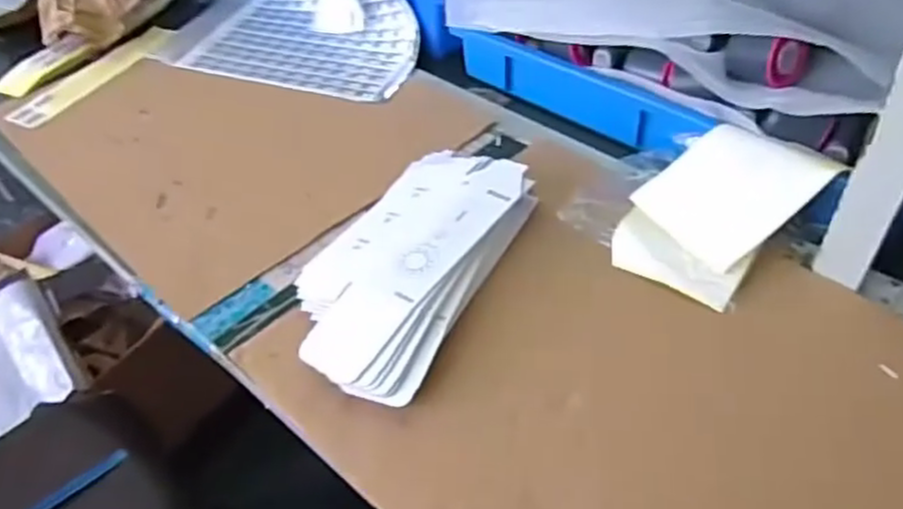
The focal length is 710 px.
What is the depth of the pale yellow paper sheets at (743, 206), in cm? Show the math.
Endpoints: (611, 263), (845, 168)
True span ≈ 23.4 cm
Apparent span = √((845 - 611)² + (263 - 168)²) = 253 px
Distance from the camera = focal length × true span / apparent span = 710 × 23.4 / 253 = 65.7 cm
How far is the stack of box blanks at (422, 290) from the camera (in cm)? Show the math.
Endpoints: (499, 159), (348, 394)
True span ≈ 25.2 cm
Apparent span = √((499 - 348)² + (394 - 159)²) = 279 px
Distance from the camera = focal length × true span / apparent span = 710 × 25.2 / 279 = 64.1 cm
